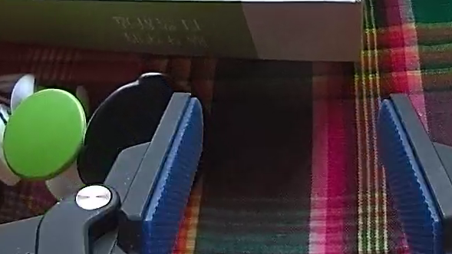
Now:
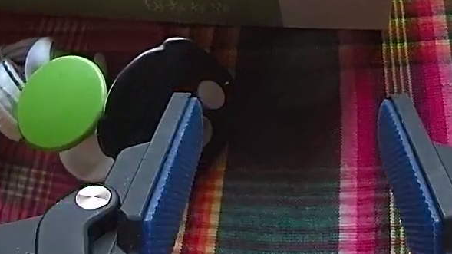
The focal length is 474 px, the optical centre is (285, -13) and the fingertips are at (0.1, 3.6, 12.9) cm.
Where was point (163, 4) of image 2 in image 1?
[141, 38]
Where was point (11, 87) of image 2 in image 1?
[1, 130]
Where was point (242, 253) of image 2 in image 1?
out of view
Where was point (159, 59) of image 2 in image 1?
[136, 93]
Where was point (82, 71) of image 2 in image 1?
[64, 105]
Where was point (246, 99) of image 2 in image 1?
[223, 130]
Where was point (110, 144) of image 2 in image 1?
[90, 173]
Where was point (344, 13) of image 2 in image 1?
[316, 47]
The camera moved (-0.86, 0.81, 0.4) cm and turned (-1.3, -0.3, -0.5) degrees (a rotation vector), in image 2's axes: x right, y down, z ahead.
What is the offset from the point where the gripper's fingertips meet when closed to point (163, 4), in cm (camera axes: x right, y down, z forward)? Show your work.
In image 1: (141, 38)
Lens distortion: small
With the camera's turn undone = (141, 38) rotated by (1.3, 0.3, 0.5) degrees = (144, 26)
Parallax in y = 26 - 4 = 22 px
Pixels from centre = 26 - (-13) = 39 px
Depth = (focal length × move down - pixels from centre × move ahead) / parallax = (474 × 0.81 - 39 × 0.4) / 22 = (383.94 - 15.6) / 22 = 368.34 / 22 = 16.7 cm
Right of the camera = (x - centre x) × depth / focal length = (163 - 285) × 16.7 / 474 = -4.3 cm
Down from the camera = (y - centre y) × depth / focal length = (4 - (-13)) × 16.7 / 474 = 0.6 cm
From the fingertips = (right, down, depth) - fingertips = (-4.3, 0.6, 16.7) - (0.1, 3.6, 12.9) = (-4.4, -3.0, 3.8) cm
Between the fingers? no
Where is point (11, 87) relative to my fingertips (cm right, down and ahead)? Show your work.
In image 1: (1, 130)
Lens distortion: too large to triangulate
Estimated depth ≈ 14.1 cm
Right of the camera ≈ -9.5 cm
Down from the camera ≈ 3.5 cm
From the fingertips = (right, down, depth) - fingertips = (-9.5, 3.5, 14.1) - (0.1, 3.6, 12.9) = (-9.6, -0.1, 1.2) cm
Between the fingers? no
